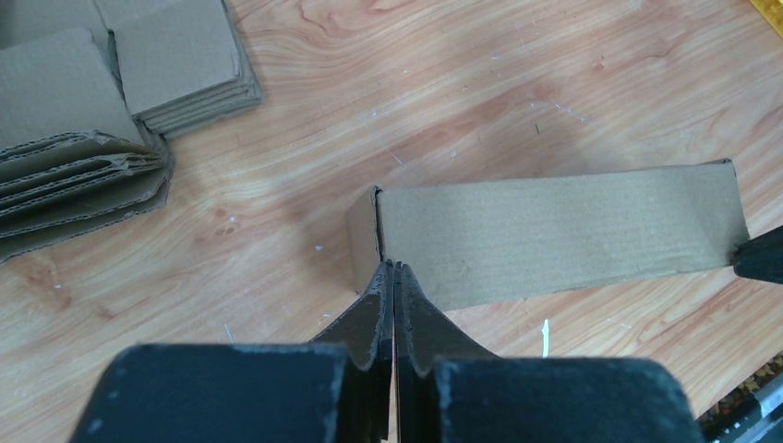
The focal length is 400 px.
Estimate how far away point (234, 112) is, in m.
0.21
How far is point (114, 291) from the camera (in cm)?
21.1
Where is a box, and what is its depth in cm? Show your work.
Position in the image: (504, 240)
Opposite edges: (543, 179), (552, 292)
Apparent size = √((552 - 543)² + (292 - 179)²) = 113 px
Physical size ≈ 4.8 cm
Distance from the camera = focal length × physical size / apparent size = 400 × 4.8 / 113 = 17.0 cm
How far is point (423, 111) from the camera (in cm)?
25.6
